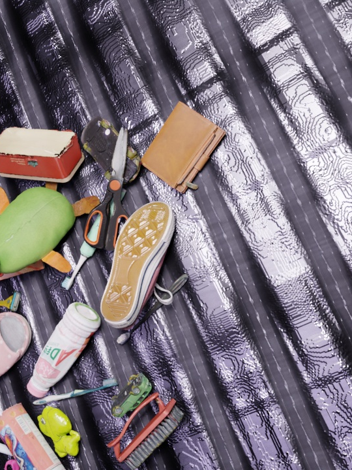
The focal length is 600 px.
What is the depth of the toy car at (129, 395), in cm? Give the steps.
Opposite edges: (146, 376), (113, 416)
Actual size across the view ≈ 9.1 cm
Size in pixels = sqrt((146 - 113)^2 + (416 - 376)^2) = 52 px
Distance from the camera = focal length * actual size / size in pixels = 600 * 9.1 / 52 = 105.0 cm
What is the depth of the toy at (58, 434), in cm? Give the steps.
Opposite edges: (43, 408), (76, 455)
Actual size across the view ≈ 10.8 cm
Size in pixels = sqrt((76 - 43)^2 + (455 - 408)^2) = 57 px
Distance from the camera = focal length * actual size / size in pixels = 600 * 10.8 / 57 = 113.7 cm
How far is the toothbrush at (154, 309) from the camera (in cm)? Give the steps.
Opposite edges: (118, 343), (187, 275)
Actual size across the view ≈ 17.4 cm
Size in pixels = sqrt((187 - 118)^2 + (343 - 275)^2) = 97 px
Distance from the camera = focal length * actual size / size in pixels = 600 * 17.4 / 97 = 107.6 cm
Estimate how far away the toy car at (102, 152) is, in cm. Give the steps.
Opposite edges: (86, 124), (135, 179)
Actual size across the view ≈ 13.6 cm
Size in pixels = sqrt((135 - 86)^2 + (179 - 124)^2) = 74 px
Distance from the camera = focal length * actual size / size in pixels = 600 * 13.6 / 74 = 110.3 cm
